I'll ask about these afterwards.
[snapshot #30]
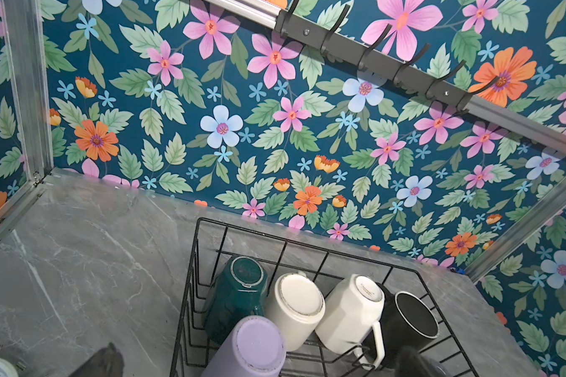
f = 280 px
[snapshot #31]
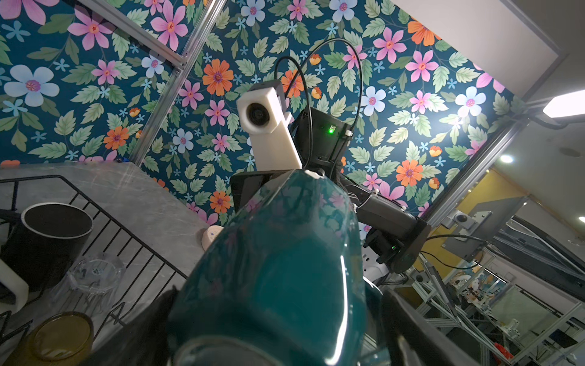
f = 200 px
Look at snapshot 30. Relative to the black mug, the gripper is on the left.
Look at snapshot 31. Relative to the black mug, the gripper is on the right.
